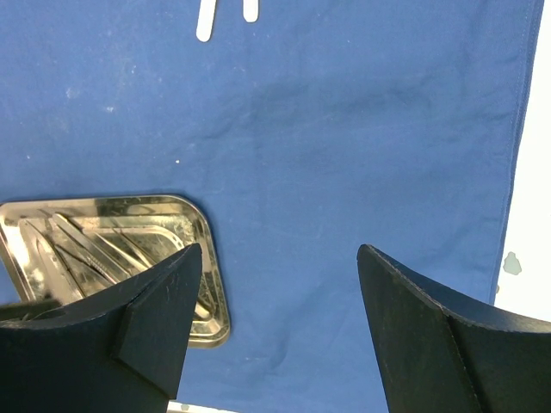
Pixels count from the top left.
Order the surface at (471, 18) and the surface at (38, 112) by distance to the camera: which is closest? Reply in plain English. -> That's the surface at (471, 18).
Order the surface at (287, 120) and the surface at (306, 305) by distance to the camera: which is closest? Reply in plain English. -> That's the surface at (287, 120).
I'd like the distance from the camera to the surface at (317, 339). I need it in millimeters. Reply in plain English. -> Maybe 315 millimetres.
What's the distance from my viewpoint to the surface at (100, 196) in millimeters? Reply in plain English. -> 307 millimetres or so.
Report the depth value at the surface at (300, 224). I need it in millimeters. Reply in plain English. -> Somewhere near 276 millimetres.
Tell me the distance between the surface at (317, 339) and the surface at (38, 112). I need it in millimeters. Reply in plain English. -> Roughly 320 millimetres.
Tell me how far it is between the surface at (306, 305) and the surface at (300, 224). I need it in millimeters. Reply in plain English. -> Looks like 80 millimetres.
what's the real distance the surface at (471, 18) to the surface at (287, 120)
I need it in millimeters. Reply in plain English. -> About 131 millimetres.
